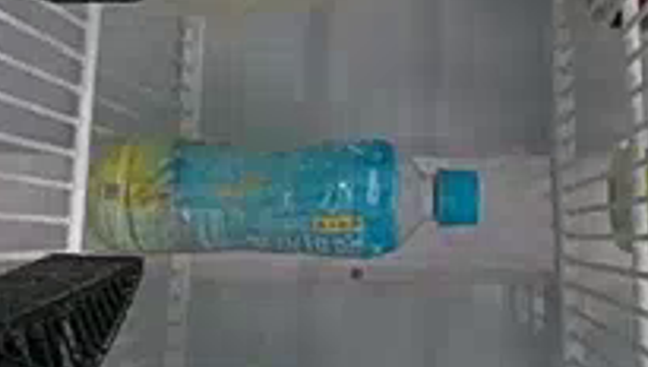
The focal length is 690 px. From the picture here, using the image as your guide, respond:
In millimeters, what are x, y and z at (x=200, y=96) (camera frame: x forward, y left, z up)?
(538, 95, 68)

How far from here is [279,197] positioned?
0.351m

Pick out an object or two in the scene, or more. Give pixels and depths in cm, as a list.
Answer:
- blue-wrapped bottle (282, 200): 35.1 cm

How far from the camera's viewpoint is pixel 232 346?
527 millimetres

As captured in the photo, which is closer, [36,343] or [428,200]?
[36,343]

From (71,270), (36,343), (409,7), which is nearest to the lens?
(36,343)

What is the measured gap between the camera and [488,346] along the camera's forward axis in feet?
1.654

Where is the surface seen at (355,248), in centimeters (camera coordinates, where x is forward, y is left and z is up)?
(35.6, -1.7, -3.3)

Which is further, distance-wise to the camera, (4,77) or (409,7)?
(409,7)

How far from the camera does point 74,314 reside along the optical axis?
0.149 meters

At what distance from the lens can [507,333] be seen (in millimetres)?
503

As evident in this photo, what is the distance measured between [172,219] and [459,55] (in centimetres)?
26.6

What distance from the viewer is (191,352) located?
1.739 ft

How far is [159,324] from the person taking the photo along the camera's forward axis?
0.507 meters

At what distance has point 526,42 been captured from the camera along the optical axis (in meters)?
0.510

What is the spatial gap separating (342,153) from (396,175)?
3.0 centimetres

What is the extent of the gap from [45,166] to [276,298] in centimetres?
21.7

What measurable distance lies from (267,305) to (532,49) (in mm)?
279
